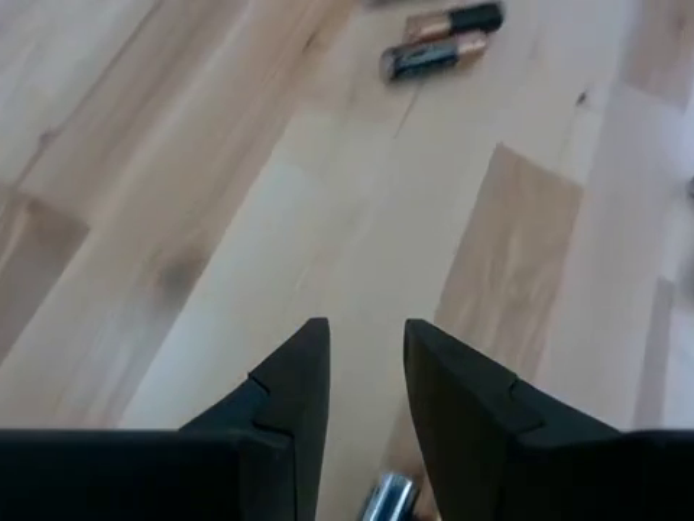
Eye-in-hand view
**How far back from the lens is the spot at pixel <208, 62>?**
195 mm

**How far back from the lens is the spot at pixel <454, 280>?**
191 mm

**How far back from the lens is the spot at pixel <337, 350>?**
173 mm

